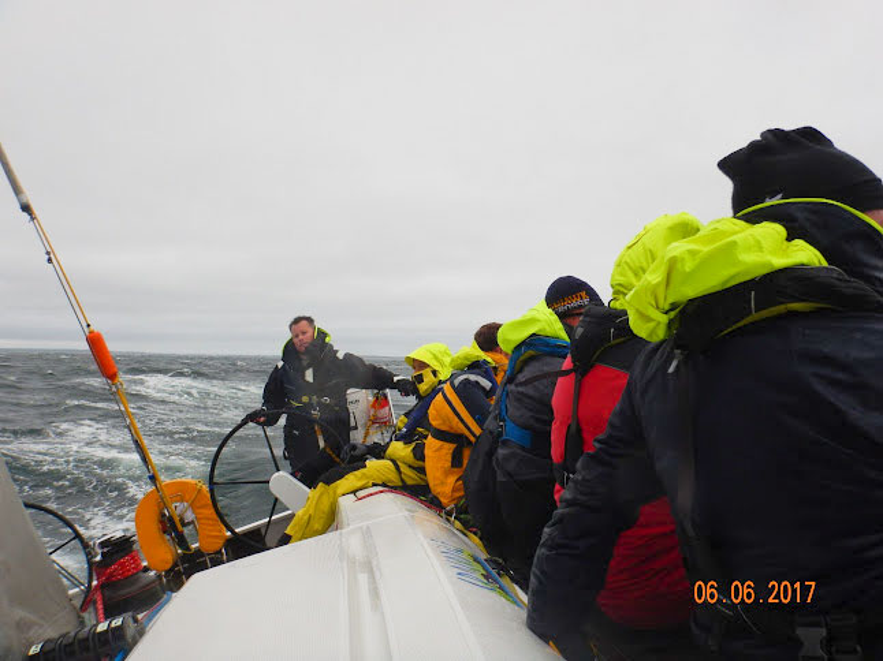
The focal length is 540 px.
I'd like to know the width of the life ring @ (153,521). (Unit: metres) Format: JSON -> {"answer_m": 0.46}
Report the point-to-point distance between the person in red jacket @ (654,540) and the life ring @ (153,521). (Unit: metres) Format: JSON -> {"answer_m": 2.68}
Looking at this photo, what's the depth of the person in red jacket @ (654,540), in metres? Format: JSON -> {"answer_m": 1.31}
